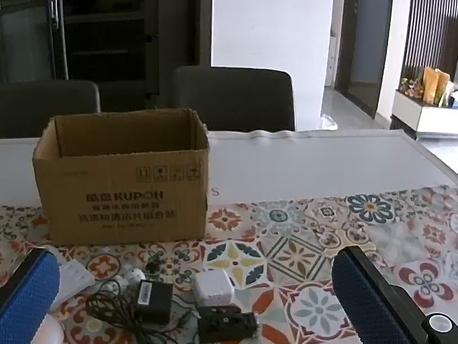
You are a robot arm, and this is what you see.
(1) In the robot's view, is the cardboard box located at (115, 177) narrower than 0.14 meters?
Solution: No.
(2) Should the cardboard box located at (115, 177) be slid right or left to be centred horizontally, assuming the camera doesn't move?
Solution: Right.
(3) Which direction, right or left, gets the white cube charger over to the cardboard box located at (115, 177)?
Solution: Left.
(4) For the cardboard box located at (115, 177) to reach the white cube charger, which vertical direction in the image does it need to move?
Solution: Down.
